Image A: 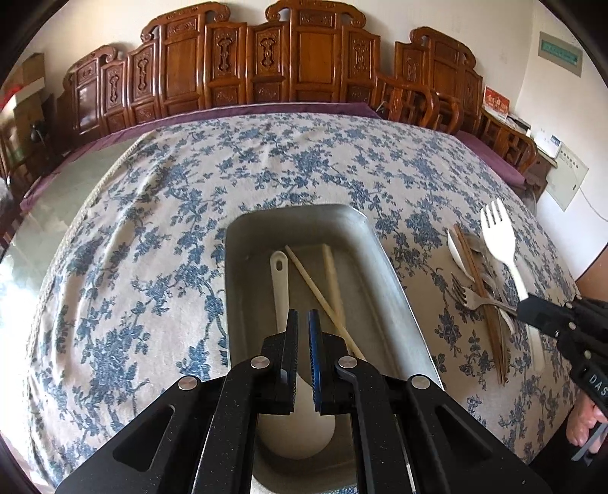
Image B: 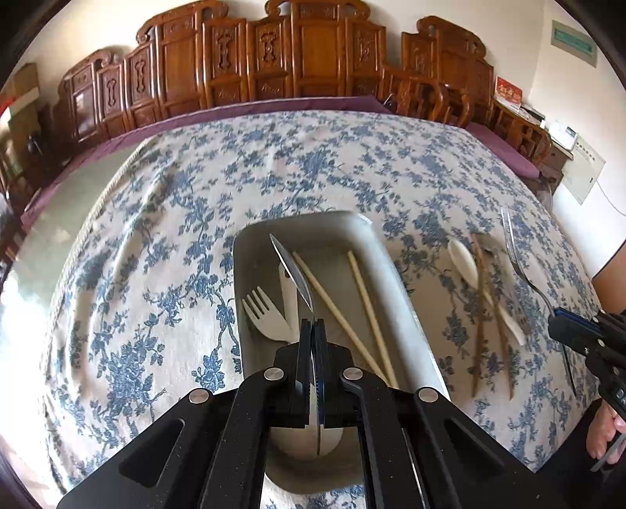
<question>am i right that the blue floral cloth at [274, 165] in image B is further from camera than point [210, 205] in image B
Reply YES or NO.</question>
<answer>YES</answer>
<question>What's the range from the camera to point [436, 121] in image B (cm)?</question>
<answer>~65.2 centimeters</answer>
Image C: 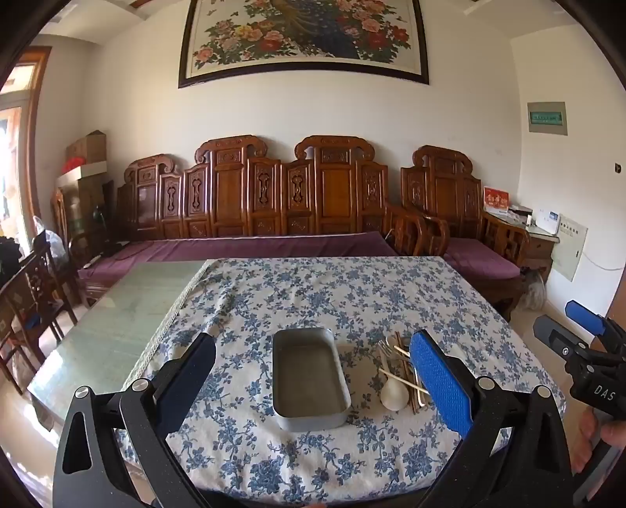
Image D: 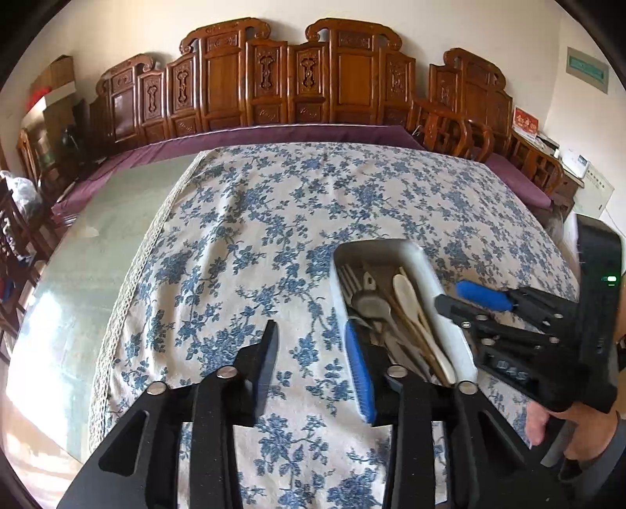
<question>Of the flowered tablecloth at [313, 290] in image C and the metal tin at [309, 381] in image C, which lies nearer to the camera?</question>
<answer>the metal tin</answer>
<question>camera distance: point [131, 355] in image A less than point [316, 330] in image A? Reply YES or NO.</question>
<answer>NO</answer>
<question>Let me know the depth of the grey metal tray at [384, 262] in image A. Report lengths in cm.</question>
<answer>~17.5 centimeters</answer>
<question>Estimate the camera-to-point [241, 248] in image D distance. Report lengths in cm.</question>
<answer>~36.1 centimeters</answer>
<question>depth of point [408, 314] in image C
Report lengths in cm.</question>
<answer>~61.0 centimeters</answer>
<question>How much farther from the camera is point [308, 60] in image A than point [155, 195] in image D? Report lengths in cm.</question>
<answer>40.0 centimeters</answer>
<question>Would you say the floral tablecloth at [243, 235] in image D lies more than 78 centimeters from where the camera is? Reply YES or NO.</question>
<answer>NO</answer>
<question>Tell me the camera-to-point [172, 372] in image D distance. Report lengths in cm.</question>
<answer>~22.7 centimeters</answer>
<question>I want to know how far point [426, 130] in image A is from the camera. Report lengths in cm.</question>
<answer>~58.0 centimeters</answer>
